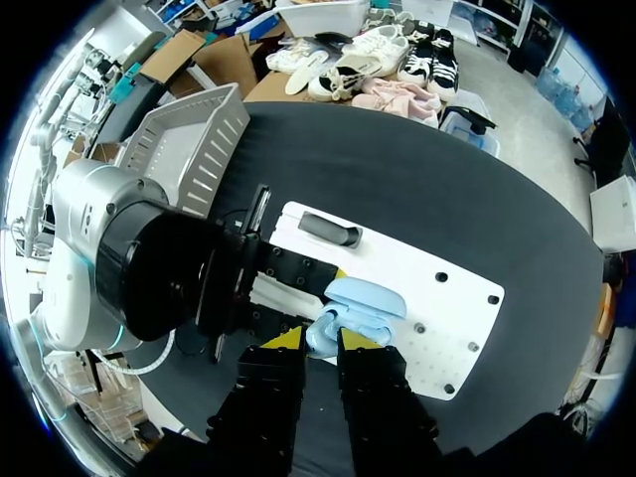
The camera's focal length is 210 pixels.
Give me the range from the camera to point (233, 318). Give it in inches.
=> About 5 inches
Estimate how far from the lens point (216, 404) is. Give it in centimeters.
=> About 25 centimeters
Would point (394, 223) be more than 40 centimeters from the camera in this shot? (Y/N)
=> N
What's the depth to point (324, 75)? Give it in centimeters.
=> About 47 centimeters
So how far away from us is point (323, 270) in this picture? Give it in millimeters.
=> About 127 millimeters
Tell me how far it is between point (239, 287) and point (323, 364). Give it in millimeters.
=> About 164 millimeters
